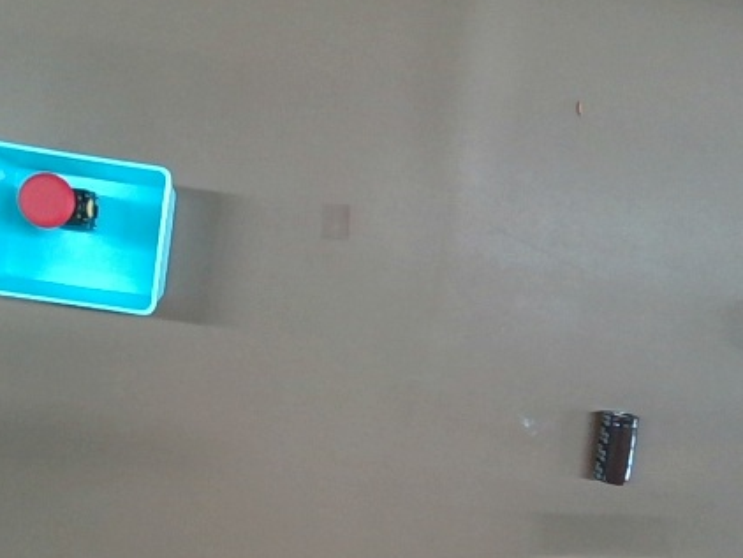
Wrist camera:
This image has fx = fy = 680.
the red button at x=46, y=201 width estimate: 3.8 cm
